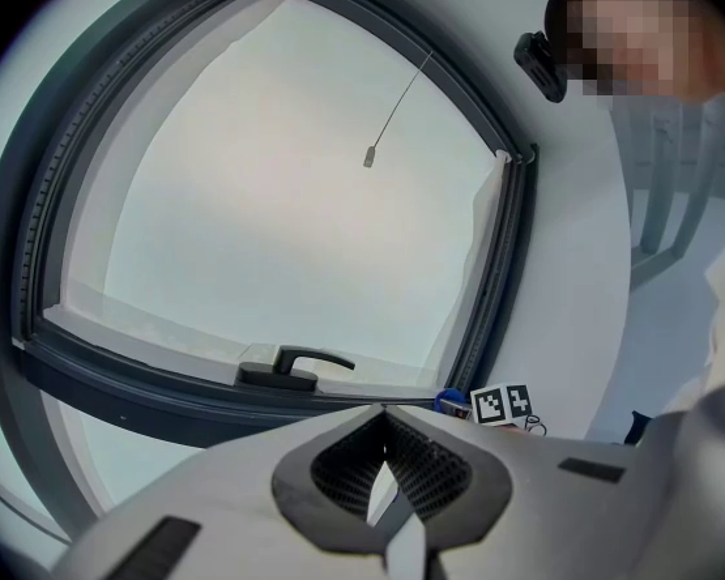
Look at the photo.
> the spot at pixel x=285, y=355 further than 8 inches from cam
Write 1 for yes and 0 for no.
1
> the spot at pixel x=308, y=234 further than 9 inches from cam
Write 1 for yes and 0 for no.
1
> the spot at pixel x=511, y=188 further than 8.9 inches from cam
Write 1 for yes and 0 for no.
1
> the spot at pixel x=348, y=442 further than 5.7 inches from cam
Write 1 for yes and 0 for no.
0
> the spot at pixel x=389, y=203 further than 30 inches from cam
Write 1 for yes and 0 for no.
0
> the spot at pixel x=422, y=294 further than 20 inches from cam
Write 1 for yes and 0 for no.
0
